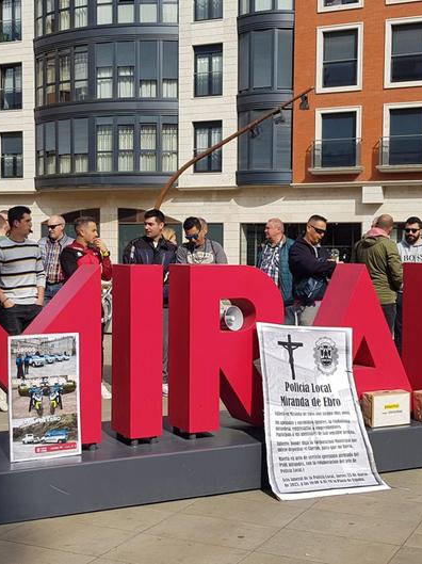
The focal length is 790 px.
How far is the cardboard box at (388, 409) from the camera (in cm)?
544.5
